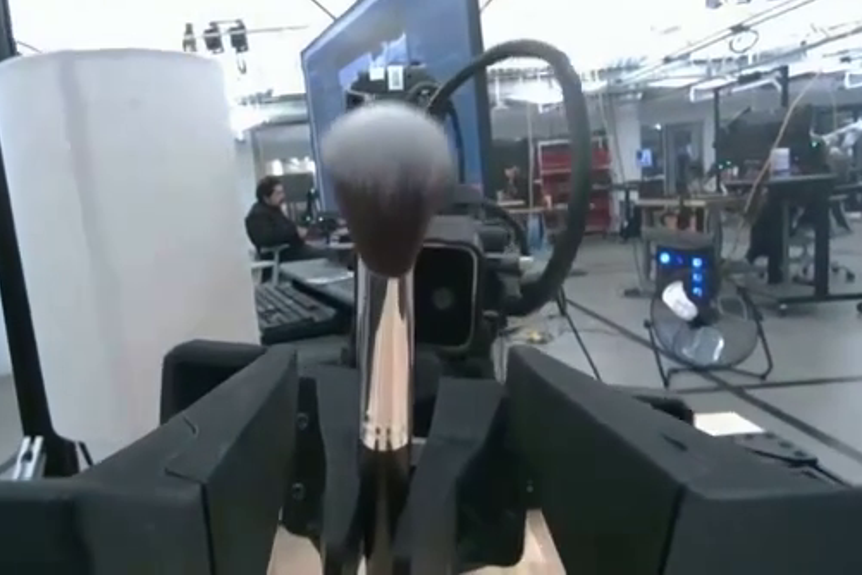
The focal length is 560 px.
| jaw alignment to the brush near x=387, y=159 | Left: 0.4 centimetres and up: 4.0 centimetres |
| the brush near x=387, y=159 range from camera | 9.4 centimetres |
